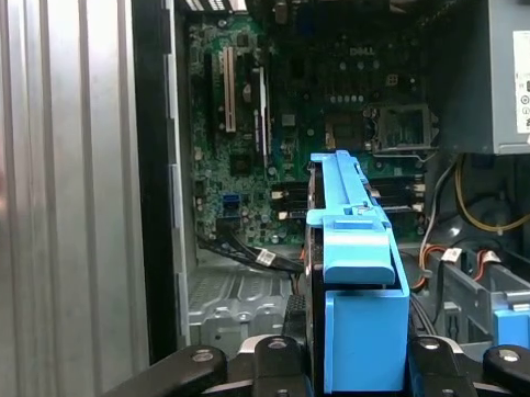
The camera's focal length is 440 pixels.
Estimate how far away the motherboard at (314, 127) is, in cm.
45.3
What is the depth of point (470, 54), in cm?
36.4
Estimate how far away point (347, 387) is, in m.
0.106
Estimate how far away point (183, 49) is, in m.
0.440
